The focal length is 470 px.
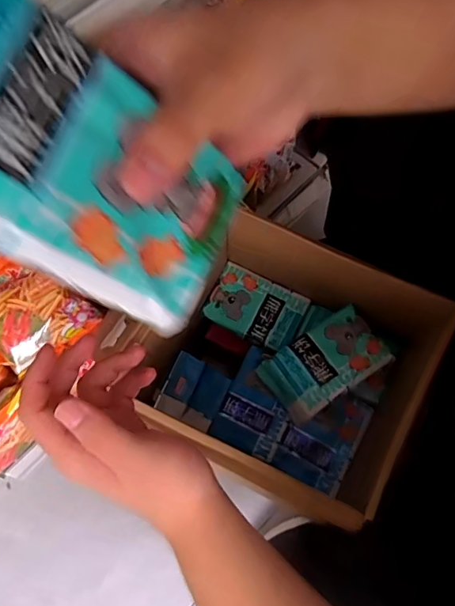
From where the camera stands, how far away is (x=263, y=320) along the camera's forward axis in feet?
2.09

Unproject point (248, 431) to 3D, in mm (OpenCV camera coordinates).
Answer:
(24, 161, 595)

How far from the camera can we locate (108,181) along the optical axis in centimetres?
18.4

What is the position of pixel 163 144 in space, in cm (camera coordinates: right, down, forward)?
(-2.6, -6.3, 18.5)

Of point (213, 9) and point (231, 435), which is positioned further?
point (231, 435)

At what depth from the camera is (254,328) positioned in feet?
2.08

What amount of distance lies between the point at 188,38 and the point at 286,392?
442mm

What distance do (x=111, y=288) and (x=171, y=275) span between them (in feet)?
0.09

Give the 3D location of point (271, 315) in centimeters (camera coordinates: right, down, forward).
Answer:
(5.8, 1.6, 63.9)

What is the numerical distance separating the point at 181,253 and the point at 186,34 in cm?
9.4

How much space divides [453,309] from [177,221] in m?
0.38

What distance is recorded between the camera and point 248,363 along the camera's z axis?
61.4 centimetres

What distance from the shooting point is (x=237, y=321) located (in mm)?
639

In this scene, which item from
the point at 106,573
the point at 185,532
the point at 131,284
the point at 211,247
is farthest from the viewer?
the point at 106,573

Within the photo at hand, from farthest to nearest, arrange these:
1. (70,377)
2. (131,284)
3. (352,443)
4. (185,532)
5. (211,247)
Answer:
1. (352,443)
2. (70,377)
3. (185,532)
4. (211,247)
5. (131,284)

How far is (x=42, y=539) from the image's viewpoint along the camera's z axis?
0.75 meters

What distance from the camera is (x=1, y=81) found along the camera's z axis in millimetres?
154

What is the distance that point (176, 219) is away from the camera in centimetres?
20.1

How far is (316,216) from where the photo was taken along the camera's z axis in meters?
0.82

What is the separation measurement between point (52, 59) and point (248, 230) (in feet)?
1.29

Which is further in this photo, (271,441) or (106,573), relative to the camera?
(106,573)

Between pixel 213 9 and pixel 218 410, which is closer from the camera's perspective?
pixel 213 9

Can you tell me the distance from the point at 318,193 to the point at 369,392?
365mm
